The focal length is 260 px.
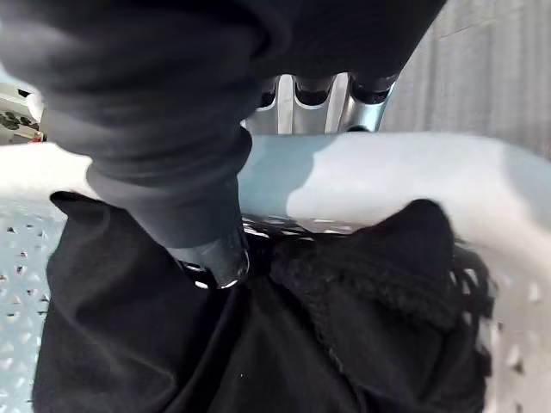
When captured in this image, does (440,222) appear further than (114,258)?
No

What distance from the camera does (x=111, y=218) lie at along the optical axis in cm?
10.5

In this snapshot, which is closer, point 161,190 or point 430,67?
point 161,190

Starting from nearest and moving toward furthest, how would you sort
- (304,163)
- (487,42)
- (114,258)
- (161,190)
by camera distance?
(161,190) < (304,163) < (114,258) < (487,42)

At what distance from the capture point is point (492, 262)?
0.079 meters

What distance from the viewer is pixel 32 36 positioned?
37 millimetres

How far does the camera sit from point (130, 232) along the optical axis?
10.1cm

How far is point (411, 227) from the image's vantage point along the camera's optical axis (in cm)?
7.0

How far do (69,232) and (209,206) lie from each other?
0.294ft

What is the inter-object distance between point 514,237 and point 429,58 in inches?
28.91

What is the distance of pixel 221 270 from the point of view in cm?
9.2

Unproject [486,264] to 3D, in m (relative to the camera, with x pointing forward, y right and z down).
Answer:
(0.080, 0.067, 0.015)

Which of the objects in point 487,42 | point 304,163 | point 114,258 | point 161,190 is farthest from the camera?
point 487,42

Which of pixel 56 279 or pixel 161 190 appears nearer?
pixel 161 190

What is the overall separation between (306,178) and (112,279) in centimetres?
8.2

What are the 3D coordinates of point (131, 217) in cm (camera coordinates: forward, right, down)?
(10.2, -5.4, 0.1)

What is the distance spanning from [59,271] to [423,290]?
5.47 inches

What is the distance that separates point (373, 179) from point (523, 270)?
49 millimetres

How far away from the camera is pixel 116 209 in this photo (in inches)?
4.10

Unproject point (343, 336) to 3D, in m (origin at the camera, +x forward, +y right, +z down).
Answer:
(0.074, 0.021, 0.034)

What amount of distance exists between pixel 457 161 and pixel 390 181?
0.057ft

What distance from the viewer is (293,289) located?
0.088 m

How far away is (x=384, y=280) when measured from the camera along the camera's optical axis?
0.068 meters
